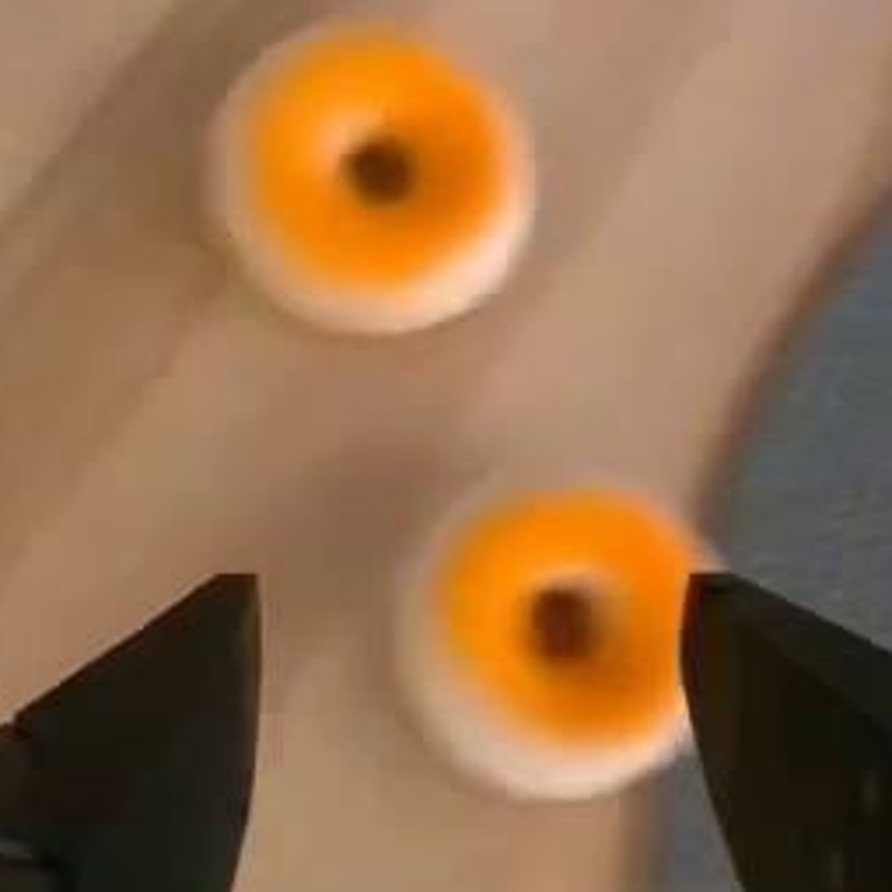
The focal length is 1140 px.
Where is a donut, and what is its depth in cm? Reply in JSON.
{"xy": [369, 145], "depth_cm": 16.8}
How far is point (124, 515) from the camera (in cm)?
16.4
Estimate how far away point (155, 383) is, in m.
0.169
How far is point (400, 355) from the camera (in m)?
0.179
